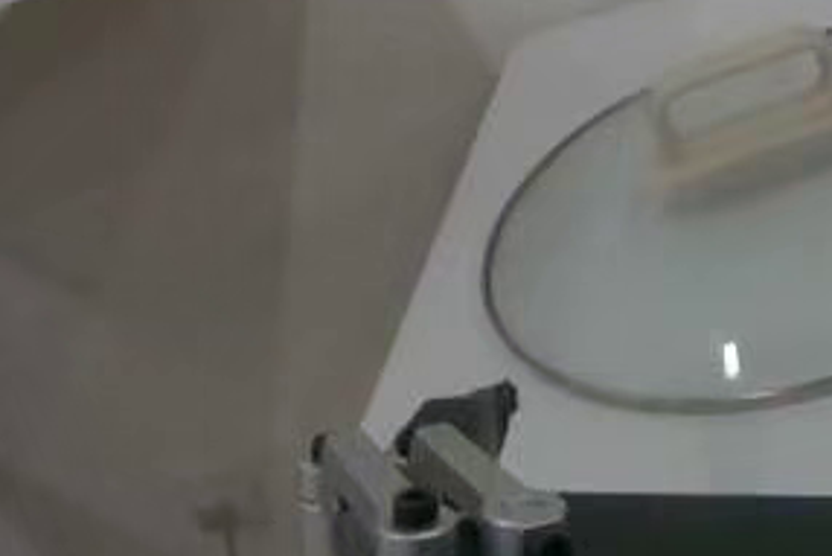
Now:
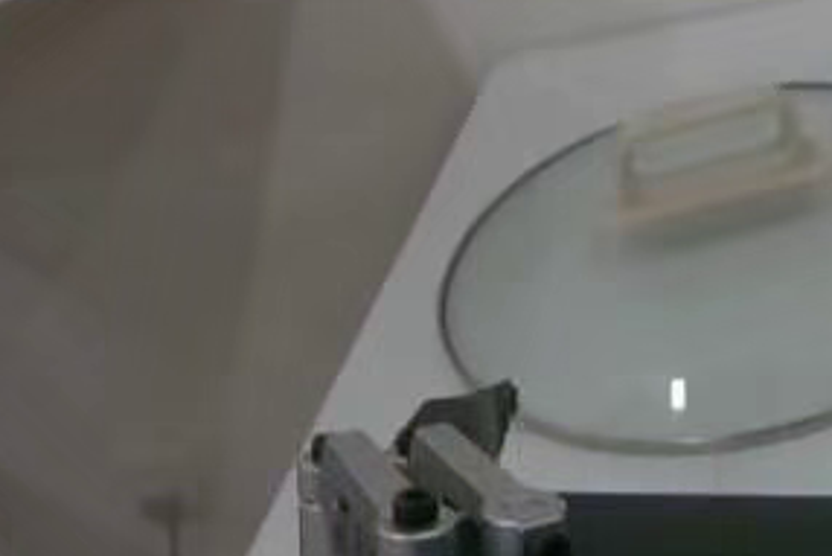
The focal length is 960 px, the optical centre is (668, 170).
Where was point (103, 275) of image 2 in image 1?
[139, 289]
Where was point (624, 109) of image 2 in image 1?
[651, 73]
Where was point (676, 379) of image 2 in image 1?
[728, 343]
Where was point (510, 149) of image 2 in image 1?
[539, 123]
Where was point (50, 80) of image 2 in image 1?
[70, 96]
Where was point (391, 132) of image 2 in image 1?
[415, 121]
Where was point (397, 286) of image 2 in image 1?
[437, 267]
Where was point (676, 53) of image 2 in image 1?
[699, 14]
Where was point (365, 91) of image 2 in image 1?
[385, 81]
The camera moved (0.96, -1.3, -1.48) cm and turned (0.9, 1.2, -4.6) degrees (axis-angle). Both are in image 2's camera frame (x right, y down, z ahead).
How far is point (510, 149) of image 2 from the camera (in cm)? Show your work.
Same point in image 1: (539, 123)
Lens distortion: small
Corrected for the turn = (539, 123) rotated by (-0.9, -1.2, 4.6) degrees = (522, 127)
Disparity in y = 127 - 149 = -22 px
Pixels from centre = 127 - 170 = -43 px
Depth = (focal length * move down - pixels from centre * move ahead) / disparity = (960 * (-1.3) - (-43) * (-1.48)) / (-22) = (-1248 - 63.64) / (-22) = -1311.64 / (-22) = 59.6 cm
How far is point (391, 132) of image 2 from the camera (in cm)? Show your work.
Same point in image 1: (415, 121)
Lens distortion: small
Corrected for the turn = (415, 121) rotated by (-0.9, -1.2, 4.6) degrees = (398, 115)
Disparity in y = 115 - 132 = -17 px
Pixels from centre = 115 - 170 = -55 px
Depth = (focal length * move down - pixels from centre * move ahead) / disparity = (960 * (-1.3) - (-55) * (-1.48)) / (-17) = (-1248 - 81.4) / (-17) = -1329.4 / (-17) = 78.2 cm
